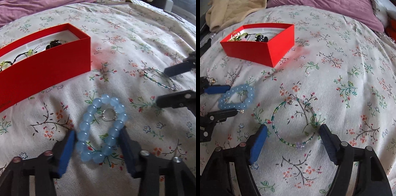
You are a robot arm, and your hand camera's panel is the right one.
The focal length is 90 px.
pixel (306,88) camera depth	14 centimeters.
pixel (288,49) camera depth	18 centimeters.
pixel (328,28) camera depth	23 centimeters.
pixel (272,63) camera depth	15 centimeters.
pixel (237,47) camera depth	15 centimeters.
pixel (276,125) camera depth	11 centimeters.
